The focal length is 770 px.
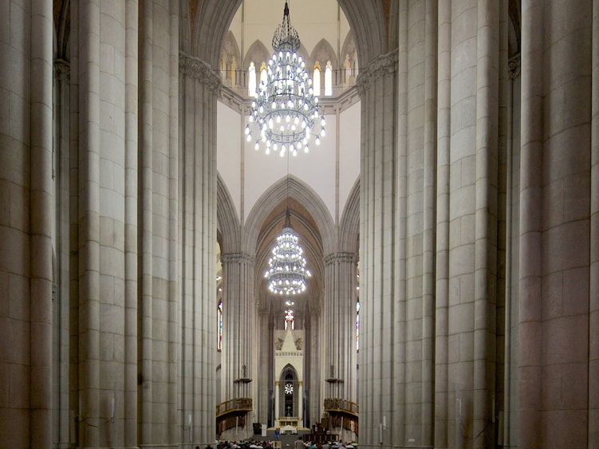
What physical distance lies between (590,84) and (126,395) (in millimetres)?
11032

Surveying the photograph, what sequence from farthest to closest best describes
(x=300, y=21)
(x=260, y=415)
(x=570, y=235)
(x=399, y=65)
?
1. (x=260, y=415)
2. (x=300, y=21)
3. (x=399, y=65)
4. (x=570, y=235)

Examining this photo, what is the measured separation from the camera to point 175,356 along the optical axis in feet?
71.6

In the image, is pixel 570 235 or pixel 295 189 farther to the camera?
pixel 295 189

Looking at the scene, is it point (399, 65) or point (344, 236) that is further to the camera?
point (344, 236)

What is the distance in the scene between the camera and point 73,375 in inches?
586

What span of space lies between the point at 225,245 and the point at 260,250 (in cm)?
1127

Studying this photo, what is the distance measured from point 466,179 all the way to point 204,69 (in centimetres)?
1525

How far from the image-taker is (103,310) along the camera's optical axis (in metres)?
15.3

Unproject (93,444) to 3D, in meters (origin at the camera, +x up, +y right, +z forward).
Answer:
(-4.20, -3.93, 14.73)

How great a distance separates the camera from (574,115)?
8765mm

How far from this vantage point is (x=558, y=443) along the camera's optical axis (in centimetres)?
850

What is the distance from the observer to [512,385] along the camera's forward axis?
22527mm

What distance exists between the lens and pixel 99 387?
14.9 metres

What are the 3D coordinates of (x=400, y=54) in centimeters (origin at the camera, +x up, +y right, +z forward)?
(491, 292, 2244)

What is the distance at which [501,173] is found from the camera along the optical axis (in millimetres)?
15962

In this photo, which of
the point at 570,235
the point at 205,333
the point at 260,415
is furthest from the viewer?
the point at 260,415

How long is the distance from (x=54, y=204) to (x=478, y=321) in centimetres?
1462

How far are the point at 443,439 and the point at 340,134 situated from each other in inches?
1229

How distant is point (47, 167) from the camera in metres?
9.55

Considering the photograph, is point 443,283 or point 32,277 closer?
point 32,277

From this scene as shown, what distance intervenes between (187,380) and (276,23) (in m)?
25.2

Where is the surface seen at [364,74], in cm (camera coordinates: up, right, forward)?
(581, 250, 3007)
